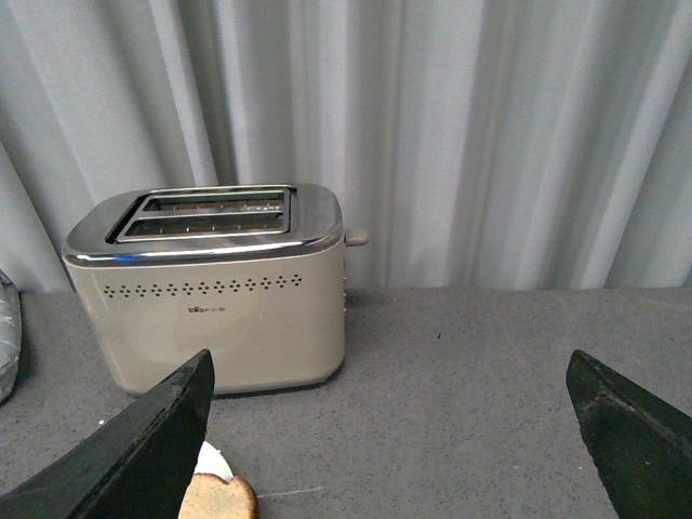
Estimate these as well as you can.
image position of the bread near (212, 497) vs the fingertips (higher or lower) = Lower
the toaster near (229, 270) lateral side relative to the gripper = Left
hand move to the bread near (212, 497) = 4.4 inches left; 9.9 inches down; 4.7 inches forward
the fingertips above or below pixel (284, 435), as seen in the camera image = Above
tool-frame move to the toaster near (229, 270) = 4.2 inches left; 4.6 inches down; 9.3 inches forward
